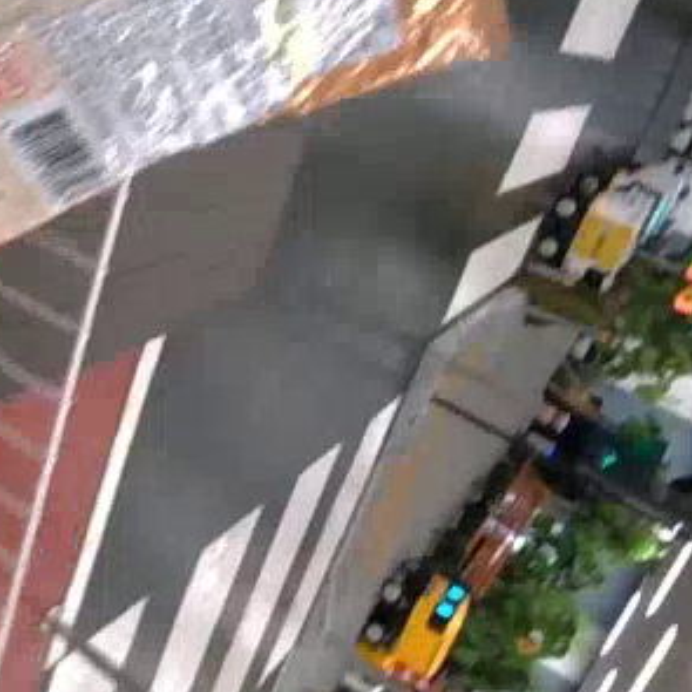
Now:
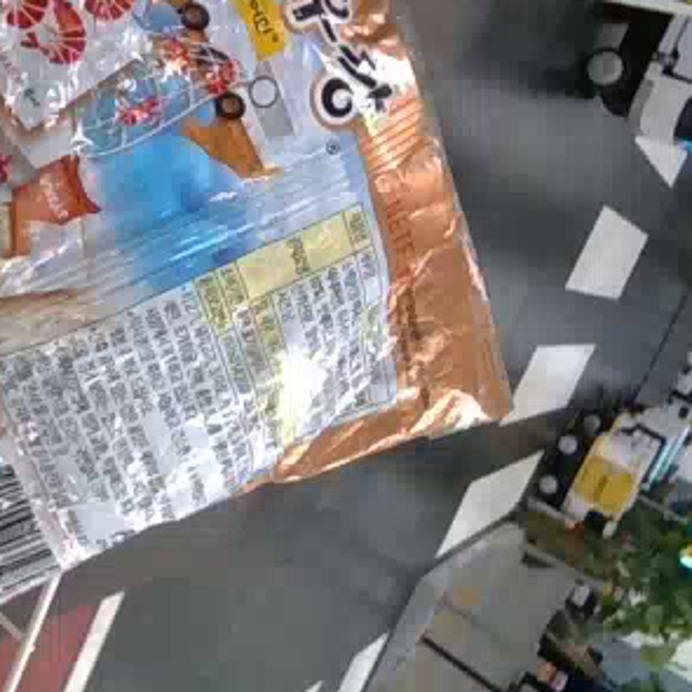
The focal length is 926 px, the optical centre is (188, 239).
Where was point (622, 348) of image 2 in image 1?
[617, 109]
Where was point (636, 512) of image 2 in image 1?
[632, 266]
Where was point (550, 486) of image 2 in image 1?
[549, 249]
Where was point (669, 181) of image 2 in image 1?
out of view
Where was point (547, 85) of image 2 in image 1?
out of view
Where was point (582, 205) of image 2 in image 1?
out of view
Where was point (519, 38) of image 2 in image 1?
out of view
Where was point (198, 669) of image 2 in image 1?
[227, 439]
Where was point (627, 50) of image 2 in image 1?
out of view
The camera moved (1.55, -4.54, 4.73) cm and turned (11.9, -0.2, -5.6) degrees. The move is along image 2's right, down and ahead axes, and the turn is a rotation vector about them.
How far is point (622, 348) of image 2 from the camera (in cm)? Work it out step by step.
Match in image 1: (617, 109)
Lens distortion: small
Corrected for the turn = (617, 109) rotated by (-11.9, 0.2, 5.6) degrees = (621, 344)
Shift in y = 344 - 348 = -4 px, too small to triangulate
Estimated depth ≈ 727.8 cm
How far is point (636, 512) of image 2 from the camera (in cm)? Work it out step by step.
Match in image 1: (632, 266)
Lens distortion: small
Corrected for the turn = (632, 266) rotated by (-11.9, 0.2, 5.6) degrees = (636, 508)
Shift in y = 508 - 512 = -4 px, too small to triangulate
Estimated depth ≈ 722.4 cm
